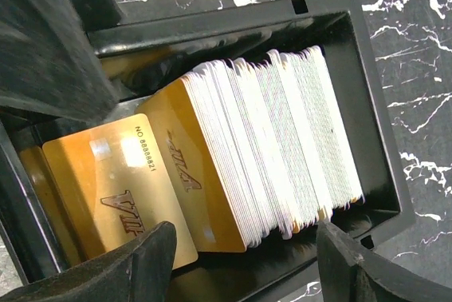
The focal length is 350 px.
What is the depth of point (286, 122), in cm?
17.3
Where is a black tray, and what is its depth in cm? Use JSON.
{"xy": [225, 288], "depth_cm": 15.3}
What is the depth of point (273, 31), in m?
0.151
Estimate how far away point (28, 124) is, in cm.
17.0
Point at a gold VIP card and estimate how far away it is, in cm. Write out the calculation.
Position in the image: (105, 160)
Endpoints: (71, 220), (171, 183)
Span in the image = √((171 − 71)² + (220 − 183)²) = 107 px
True span ≈ 5.4 cm
Distance = focal length × true span ÷ span in the image = 350 × 5.4 ÷ 107 = 17.7 cm
